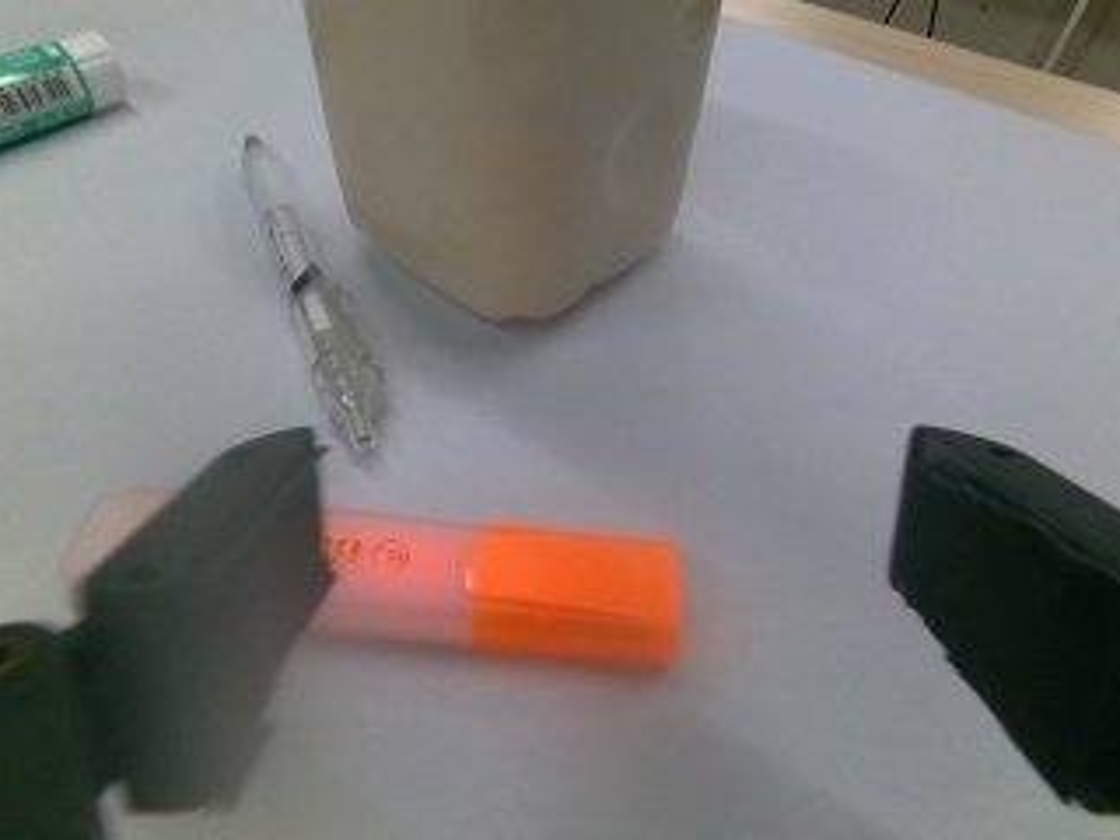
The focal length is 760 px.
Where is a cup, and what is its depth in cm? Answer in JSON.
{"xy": [512, 106], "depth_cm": 15.5}
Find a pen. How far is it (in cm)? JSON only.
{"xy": [344, 369], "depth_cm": 18.9}
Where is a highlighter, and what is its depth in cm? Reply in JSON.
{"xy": [523, 589], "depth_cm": 14.3}
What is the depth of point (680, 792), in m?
0.134
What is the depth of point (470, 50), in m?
0.149
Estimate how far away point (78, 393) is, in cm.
19.1
